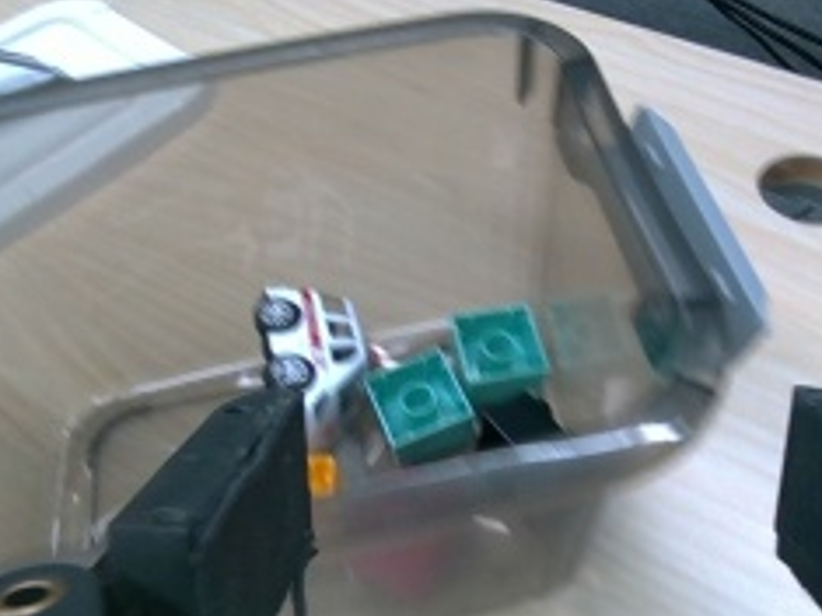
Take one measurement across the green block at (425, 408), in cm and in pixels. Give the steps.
True size ≈ 3.2 cm
Endpoints: (381, 426), (462, 394)
Apparent size = sqrt((462 - 381)^2 + (426 - 394)^2) = 87 px
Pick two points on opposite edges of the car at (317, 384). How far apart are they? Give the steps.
True size ≈ 6.1 cm
Endpoints: (302, 289), (328, 445)
Apparent size = sqrt((328 - 302)^2 + (445 - 289)^2) = 158 px
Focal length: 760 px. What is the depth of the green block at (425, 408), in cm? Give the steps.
Depth = focal length * true size / apparent size = 760 * 3.2 / 87 = 28.0 cm
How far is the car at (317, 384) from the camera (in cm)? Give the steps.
Depth = focal length * true size / apparent size = 760 * 6.1 / 158 = 29.3 cm
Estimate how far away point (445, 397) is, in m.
0.285
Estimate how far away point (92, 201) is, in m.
0.260
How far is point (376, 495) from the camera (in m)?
0.144
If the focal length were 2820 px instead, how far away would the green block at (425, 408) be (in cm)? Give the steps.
Depth = focal length * true size / apparent size = 2820 * 3.2 / 87 = 103.7 cm
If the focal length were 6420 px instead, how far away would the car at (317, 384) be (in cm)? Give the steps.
Depth = focal length * true size / apparent size = 6420 * 6.1 / 158 = 247.9 cm
